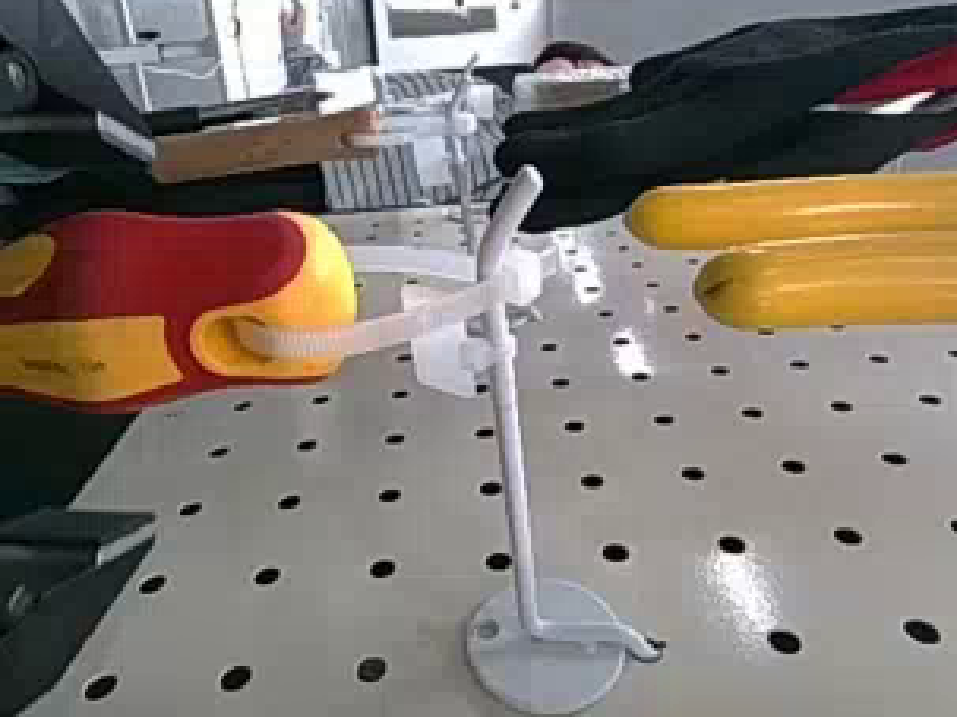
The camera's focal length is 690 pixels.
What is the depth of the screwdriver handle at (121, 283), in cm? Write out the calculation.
Actual size ≈ 2.9 cm
Endpoints: (121, 213), (121, 409)
Size in pixels = 409 - 213 = 196 px
Depth = focal length * actual size / size in pixels = 690 * 2.9 / 196 = 10.2 cm
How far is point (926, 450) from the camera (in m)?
0.198
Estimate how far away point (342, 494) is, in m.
0.200
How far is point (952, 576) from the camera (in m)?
0.155
